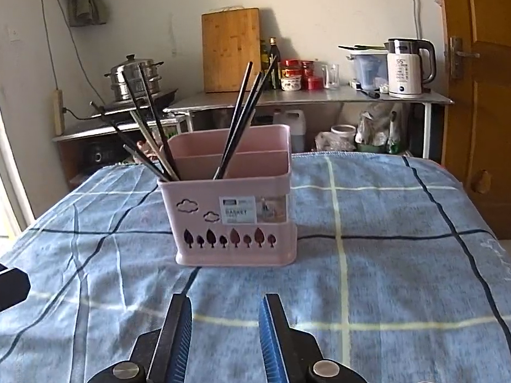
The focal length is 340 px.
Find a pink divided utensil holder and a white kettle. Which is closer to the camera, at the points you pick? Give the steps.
Pink divided utensil holder: at (235, 219), depth ≈ 37.4 cm
White kettle: at (406, 79), depth ≈ 108.5 cm
Comparison: 37.4 < 108.5
Closer to the camera: pink divided utensil holder
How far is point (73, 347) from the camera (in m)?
0.305
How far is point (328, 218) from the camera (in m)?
0.456
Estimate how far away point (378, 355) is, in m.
0.249
